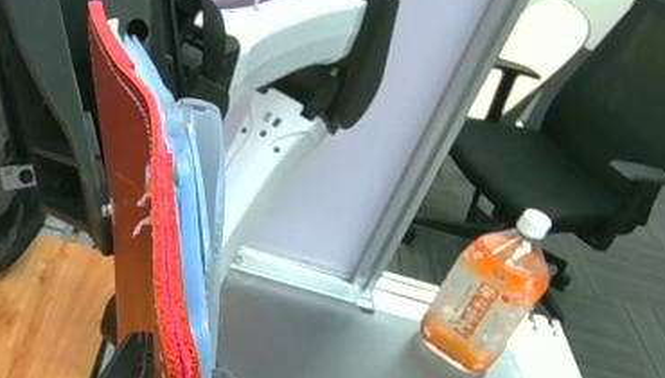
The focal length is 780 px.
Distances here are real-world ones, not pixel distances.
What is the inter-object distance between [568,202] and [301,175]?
1.69 metres

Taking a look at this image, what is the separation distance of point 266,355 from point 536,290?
1.003 feet

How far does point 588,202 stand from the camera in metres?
2.51

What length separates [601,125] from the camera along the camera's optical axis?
268.4 centimetres

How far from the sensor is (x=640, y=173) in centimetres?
231.8

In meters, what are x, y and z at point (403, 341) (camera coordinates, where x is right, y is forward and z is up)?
(0.083, 0.970, -0.187)

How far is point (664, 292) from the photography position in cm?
327.5

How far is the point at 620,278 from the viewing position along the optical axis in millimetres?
3267

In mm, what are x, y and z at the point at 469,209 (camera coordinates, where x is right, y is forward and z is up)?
(479, 2961, -83)

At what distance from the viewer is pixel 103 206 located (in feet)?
0.77

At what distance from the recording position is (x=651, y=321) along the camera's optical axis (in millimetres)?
3052

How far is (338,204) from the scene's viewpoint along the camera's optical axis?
38.34 inches

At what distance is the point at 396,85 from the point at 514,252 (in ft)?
0.74

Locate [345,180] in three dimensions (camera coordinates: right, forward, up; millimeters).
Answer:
(11, 958, 8)

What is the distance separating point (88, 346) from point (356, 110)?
1.160 ft

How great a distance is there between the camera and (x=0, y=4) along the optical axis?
260mm

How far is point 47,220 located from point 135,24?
0.71 metres
